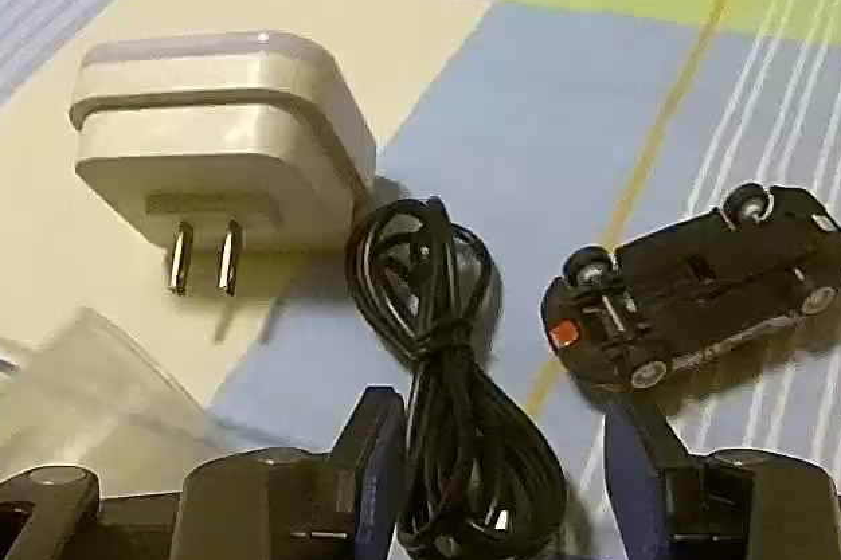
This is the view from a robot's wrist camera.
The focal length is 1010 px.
**Question:** Suppose the white plug adapter gets nudged to the right in the picture; would it end up more centred? Answer in JSON.
**Answer:** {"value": "yes"}

**Question:** In this frame rotated by 180 degrees, is the black toy car to the right or left of the white plug adapter? Answer in JSON.
**Answer:** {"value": "left"}

**Question:** Suppose the image were accidentally flipped top-to-bottom. On which side of centre would the black toy car then be, right or left? Answer in JSON.
**Answer:** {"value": "right"}

